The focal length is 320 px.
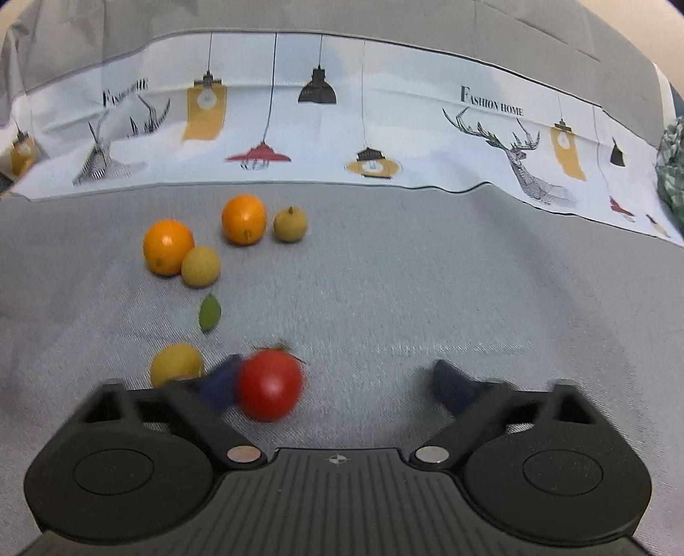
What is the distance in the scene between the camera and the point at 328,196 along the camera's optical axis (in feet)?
0.96

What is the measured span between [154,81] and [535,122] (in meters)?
0.63

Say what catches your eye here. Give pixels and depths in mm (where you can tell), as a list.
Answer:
- white printed cloth band (342,107)
- red tomato (269,385): 126 mm
- yellow fruit (175,363): 119 mm
- green leaf (210,312): 178 mm

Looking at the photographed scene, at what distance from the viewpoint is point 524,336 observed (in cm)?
17.8

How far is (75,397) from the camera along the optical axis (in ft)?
0.39

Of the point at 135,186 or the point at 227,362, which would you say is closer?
the point at 227,362

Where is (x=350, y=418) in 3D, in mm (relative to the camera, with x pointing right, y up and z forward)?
(5, -59, 136)

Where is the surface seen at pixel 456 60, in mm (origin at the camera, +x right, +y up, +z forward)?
(193, 373, 407)

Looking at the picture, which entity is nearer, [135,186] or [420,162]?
[135,186]

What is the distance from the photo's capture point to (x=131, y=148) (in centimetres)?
35.8

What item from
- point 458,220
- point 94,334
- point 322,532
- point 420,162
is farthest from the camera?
point 420,162

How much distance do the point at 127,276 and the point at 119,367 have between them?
0.265ft

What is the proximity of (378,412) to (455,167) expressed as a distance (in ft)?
1.08

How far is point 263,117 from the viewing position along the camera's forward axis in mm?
407

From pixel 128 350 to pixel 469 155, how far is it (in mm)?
434

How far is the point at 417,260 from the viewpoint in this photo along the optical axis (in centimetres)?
22.8

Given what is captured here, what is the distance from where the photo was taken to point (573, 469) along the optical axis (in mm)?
42

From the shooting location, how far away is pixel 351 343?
0.17m
